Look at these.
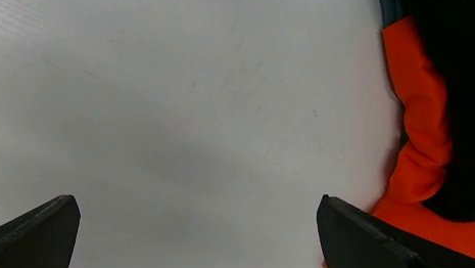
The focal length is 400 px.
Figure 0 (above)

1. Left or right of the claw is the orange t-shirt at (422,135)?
right
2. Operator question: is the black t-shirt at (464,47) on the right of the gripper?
yep
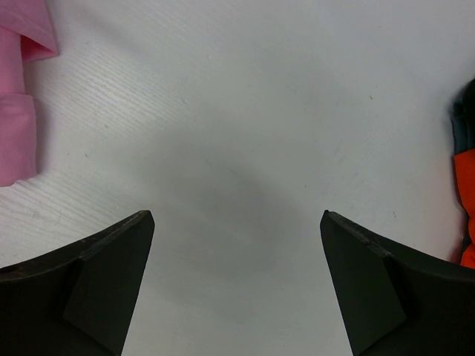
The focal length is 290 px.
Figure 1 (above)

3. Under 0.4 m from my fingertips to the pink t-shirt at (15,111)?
yep
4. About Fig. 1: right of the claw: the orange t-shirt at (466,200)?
yep
